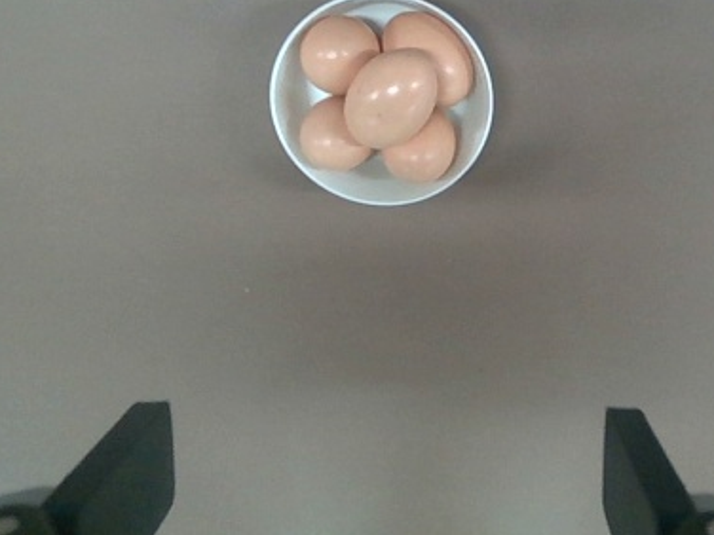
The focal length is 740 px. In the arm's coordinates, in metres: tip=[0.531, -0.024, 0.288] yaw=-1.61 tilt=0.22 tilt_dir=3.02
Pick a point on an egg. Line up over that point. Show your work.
Egg: pixel (394, 90)
Where the gripper would land: (425, 127)
Error right in the picture: about -0.015 m
Error up in the picture: about 0.022 m
Picture right, in the arm's axes = (cos(yaw), sin(yaw)) = (cos(-1.61), sin(-1.61)) = (-0.039, -0.999)
Picture up, in the arm's axes = (-sin(yaw), cos(yaw)) = (0.999, -0.039)
Move = error right * picture right + error up * picture up = -0.015 * (-0.039, -0.999) + 0.022 * (0.999, -0.039) = (0.023, 0.014) m
Target = tip + move = (0.531, -0.024) + (0.023, 0.014) = (0.554, -0.010) m
Length of the move = sqrt(0.023^2 + 0.014^2) = 0.027 m
Lined up before the move (within 0.02 m)? 0.027 >= 0.02, so no
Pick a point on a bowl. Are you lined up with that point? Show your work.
Bowl: pixel (369, 184)
Where the gripper would land: (425, 127)
Error right in the picture: about -0.033 m
Error up in the picture: about -0.041 m
Picture right, in the arm's axes = (cos(yaw), sin(yaw)) = (cos(-1.61), sin(-1.61)) = (-0.039, -0.999)
Picture up, in the arm's axes = (-sin(yaw), cos(yaw)) = (0.999, -0.039)
Move = error right * picture right + error up * picture up = -0.033 * (-0.039, -0.999) + (-0.041) * (0.999, -0.039) = (-0.040, 0.035) m
Target = tip + move = (0.531, -0.024) + (-0.040, 0.035) = (0.491, 0.011) m
Length of the move = sqrt((-0.040)^2 + 0.035^2) = 0.053 m
Lined up (within 0.02 m)? 0.053 >= 0.02, so no
